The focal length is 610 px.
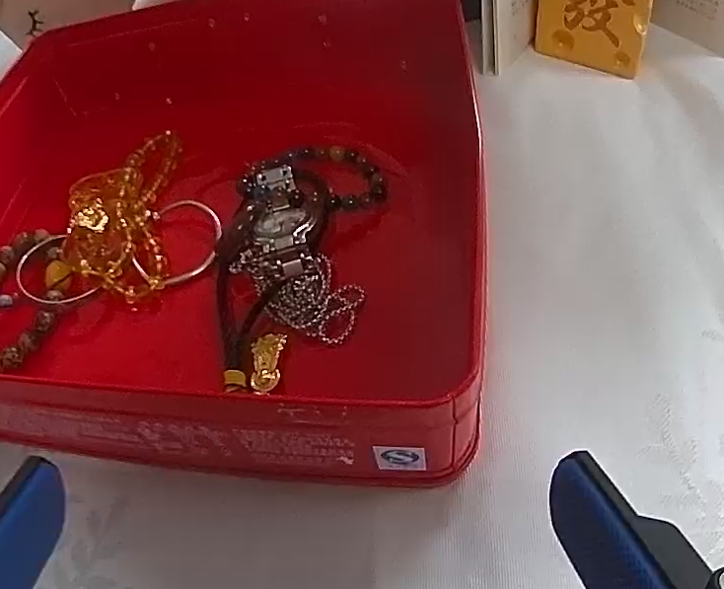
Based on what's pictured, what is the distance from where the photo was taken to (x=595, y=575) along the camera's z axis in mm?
92

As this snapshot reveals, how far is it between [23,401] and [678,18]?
0.41 m

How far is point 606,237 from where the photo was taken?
24.7 centimetres

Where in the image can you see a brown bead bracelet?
(0, 313)

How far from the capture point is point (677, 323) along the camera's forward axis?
0.22 meters

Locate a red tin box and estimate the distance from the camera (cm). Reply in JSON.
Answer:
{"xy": [209, 431], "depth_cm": 17.2}

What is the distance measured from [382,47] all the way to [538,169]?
0.11 metres

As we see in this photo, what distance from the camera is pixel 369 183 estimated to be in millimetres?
279

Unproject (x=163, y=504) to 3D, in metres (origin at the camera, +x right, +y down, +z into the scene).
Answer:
(-0.072, 0.078, 0.205)

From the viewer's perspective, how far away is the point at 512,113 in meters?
0.30

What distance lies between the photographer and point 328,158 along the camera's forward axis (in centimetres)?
29.4

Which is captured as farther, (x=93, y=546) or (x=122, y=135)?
(x=122, y=135)

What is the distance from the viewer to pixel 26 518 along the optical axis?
87mm

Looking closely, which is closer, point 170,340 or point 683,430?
point 683,430

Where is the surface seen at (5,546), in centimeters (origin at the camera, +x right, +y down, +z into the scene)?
(-5.6, 4.1, 7.8)

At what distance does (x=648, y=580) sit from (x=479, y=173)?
13.7 centimetres

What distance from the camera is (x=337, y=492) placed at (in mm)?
201

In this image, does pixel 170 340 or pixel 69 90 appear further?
pixel 69 90

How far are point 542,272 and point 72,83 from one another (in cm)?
29.8
